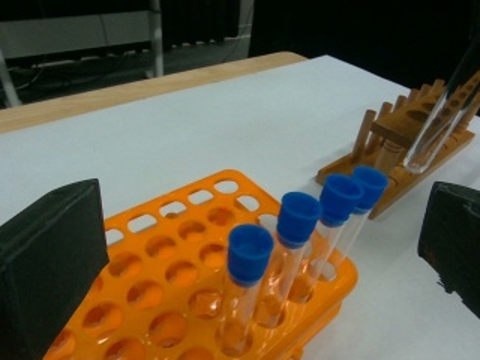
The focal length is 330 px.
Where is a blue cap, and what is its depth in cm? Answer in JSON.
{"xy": [249, 236], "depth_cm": 11.6}
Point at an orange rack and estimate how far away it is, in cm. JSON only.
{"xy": [147, 317], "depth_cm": 15.7}
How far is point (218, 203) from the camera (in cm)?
22.3
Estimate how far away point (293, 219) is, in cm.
12.3
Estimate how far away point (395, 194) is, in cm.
30.6
